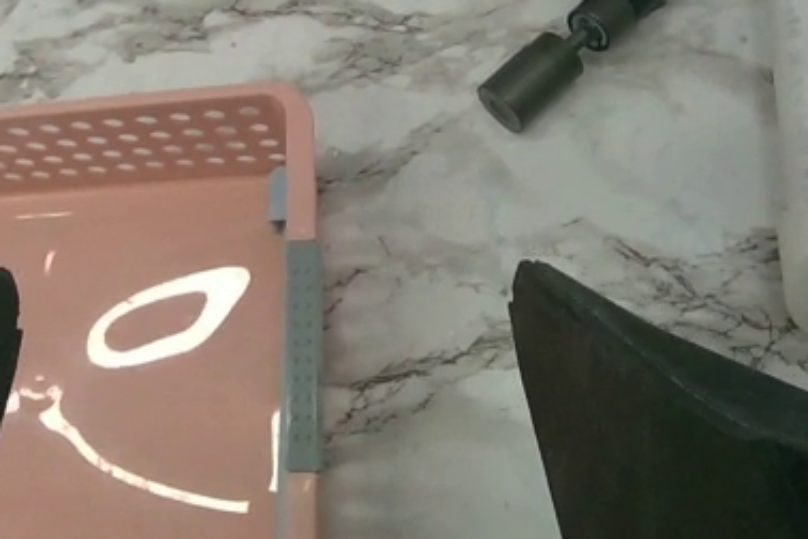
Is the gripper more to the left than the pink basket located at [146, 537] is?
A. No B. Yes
A. No
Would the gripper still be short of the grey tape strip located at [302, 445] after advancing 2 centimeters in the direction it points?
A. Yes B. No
A. Yes
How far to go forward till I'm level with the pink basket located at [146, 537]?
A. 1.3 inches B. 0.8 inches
A. 1.3 inches
